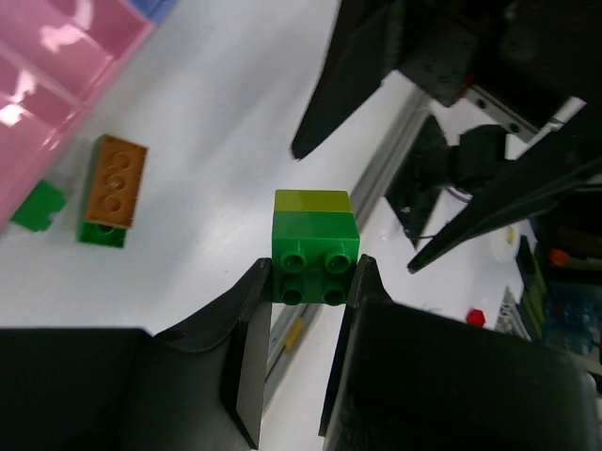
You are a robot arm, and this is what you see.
**Is the orange brick at (113, 180) in excess of 100 mm from the lens? Write 1 for yes and 0 for no.**
1

**Give me the range from the camera to the lime green brick at (312, 200). Reply in plain English.**
158 mm.

**Which is closer to where the photo was taken from, the dark green brick at (315, 240) or the small green brick at (38, 207)? Reply in plain English.**
Closer: the dark green brick

**The lime green brick at (312, 200) and the dark green brick at (315, 240): distance? Reply in plain English.**
approx 30 mm

